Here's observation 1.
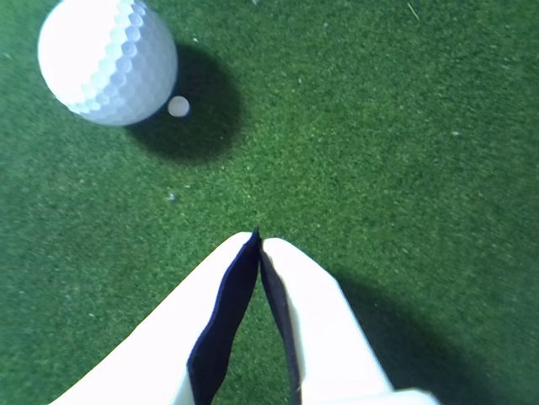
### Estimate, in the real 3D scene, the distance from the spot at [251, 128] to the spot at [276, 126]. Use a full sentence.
The spot at [251, 128] and the spot at [276, 126] are 1.1 cm apart.

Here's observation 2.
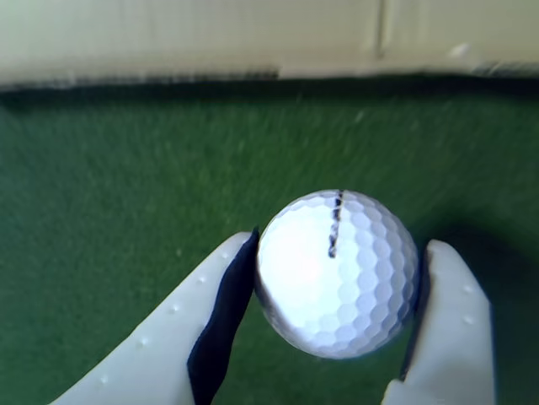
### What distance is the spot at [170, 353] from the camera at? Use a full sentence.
Along the camera's viewing axis, the spot at [170, 353] is 6.5 cm out.

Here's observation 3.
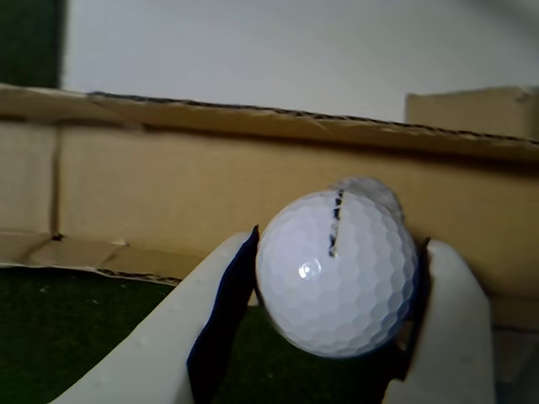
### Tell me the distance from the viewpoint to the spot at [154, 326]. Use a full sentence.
The scene depth at the spot at [154, 326] is 7.2 cm.

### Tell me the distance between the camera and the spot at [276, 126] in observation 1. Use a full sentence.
The picture puts the spot at [276, 126] in observation 1 at a depth of 13.3 cm.

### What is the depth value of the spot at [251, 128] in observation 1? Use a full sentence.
In camera coordinates, the spot at [251, 128] in observation 1 has a depth of 13.4 cm.

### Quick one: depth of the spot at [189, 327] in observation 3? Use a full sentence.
Seen from the camera, the spot at [189, 327] in observation 3 lies at a depth of 7.1 cm.

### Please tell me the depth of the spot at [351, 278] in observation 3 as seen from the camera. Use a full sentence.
The depth of the spot at [351, 278] in observation 3 is 7.9 cm.

